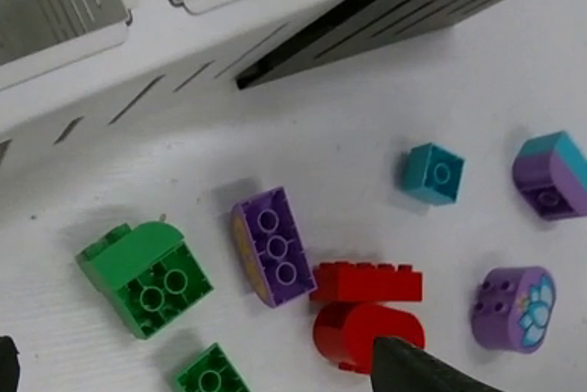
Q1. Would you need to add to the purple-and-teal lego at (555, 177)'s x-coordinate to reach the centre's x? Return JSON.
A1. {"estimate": "no"}

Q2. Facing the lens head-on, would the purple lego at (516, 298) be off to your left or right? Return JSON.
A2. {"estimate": "left"}

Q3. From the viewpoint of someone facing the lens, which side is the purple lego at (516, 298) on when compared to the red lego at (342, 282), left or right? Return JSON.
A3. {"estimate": "left"}

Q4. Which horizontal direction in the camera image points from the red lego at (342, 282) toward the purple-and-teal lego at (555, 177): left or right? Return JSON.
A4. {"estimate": "right"}

